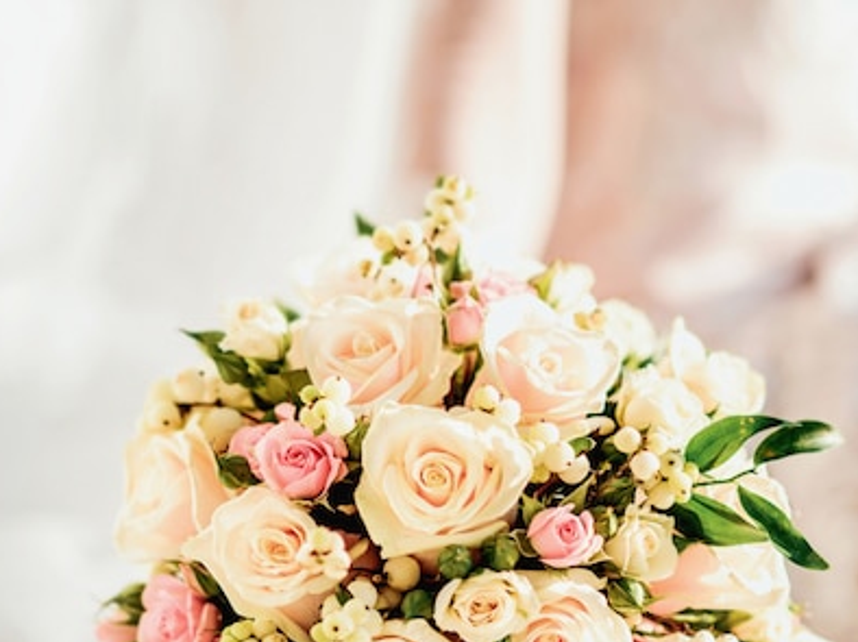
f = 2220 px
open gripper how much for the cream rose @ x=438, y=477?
58 mm
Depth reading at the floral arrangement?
735 mm
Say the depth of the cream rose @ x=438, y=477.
725 mm
